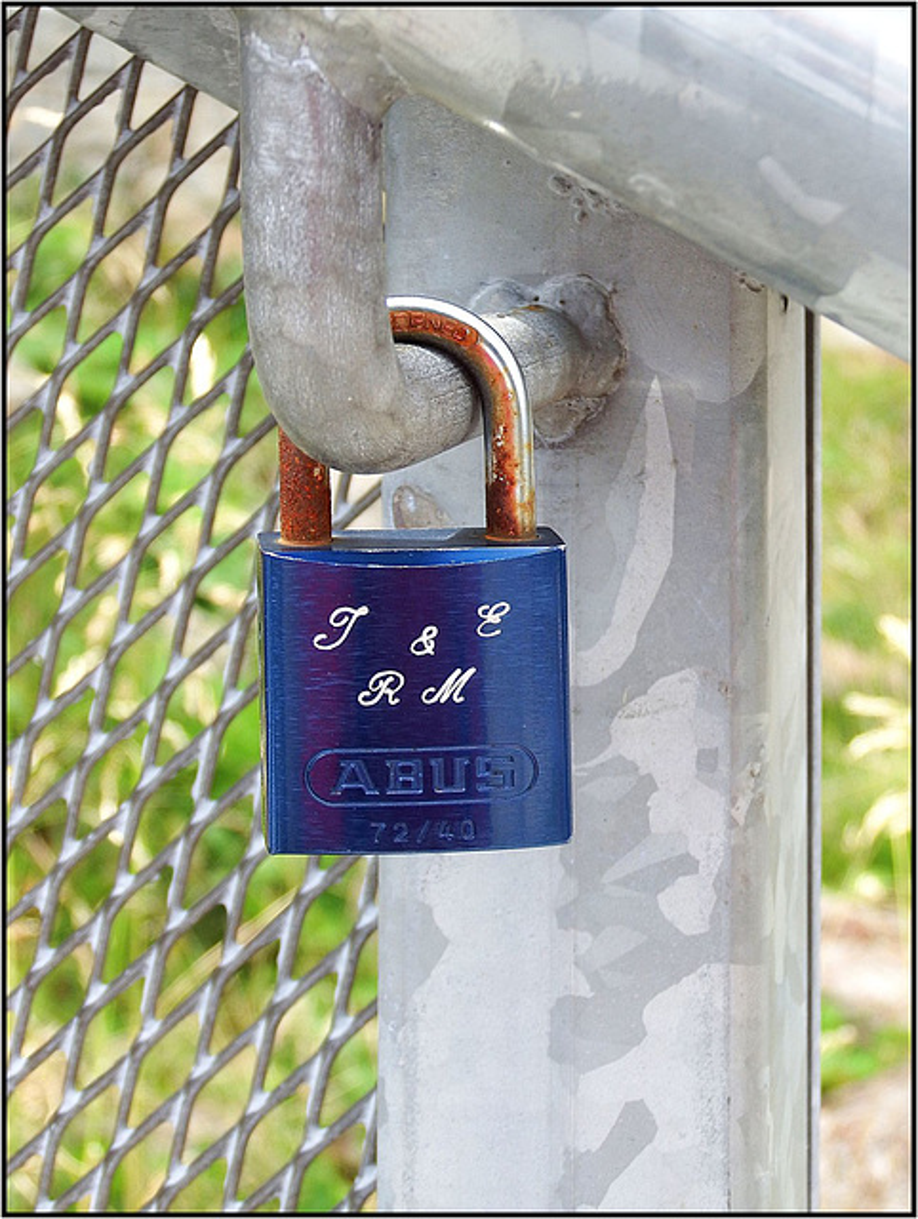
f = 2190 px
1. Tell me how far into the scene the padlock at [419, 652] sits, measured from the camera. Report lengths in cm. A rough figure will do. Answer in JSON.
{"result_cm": 29}
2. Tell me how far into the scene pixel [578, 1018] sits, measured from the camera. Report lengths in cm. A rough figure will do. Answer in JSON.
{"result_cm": 32}
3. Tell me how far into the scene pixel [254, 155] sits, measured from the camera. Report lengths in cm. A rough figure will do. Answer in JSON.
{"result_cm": 25}
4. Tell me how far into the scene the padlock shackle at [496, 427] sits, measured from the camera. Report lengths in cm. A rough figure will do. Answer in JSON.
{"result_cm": 29}
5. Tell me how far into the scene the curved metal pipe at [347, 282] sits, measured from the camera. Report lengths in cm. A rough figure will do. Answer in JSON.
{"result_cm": 25}
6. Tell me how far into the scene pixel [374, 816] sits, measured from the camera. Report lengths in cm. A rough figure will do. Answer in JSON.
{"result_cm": 29}
